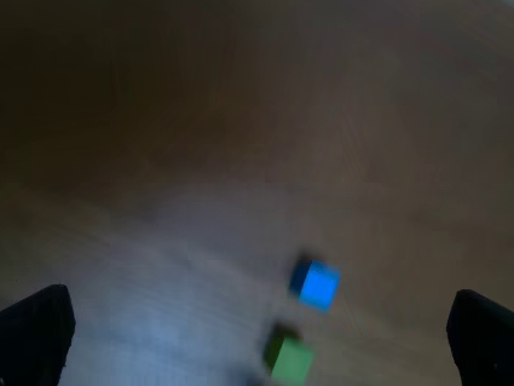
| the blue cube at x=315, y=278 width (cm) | 3.3 |
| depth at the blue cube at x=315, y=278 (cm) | 30.3 |
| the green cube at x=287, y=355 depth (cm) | 28.7 |
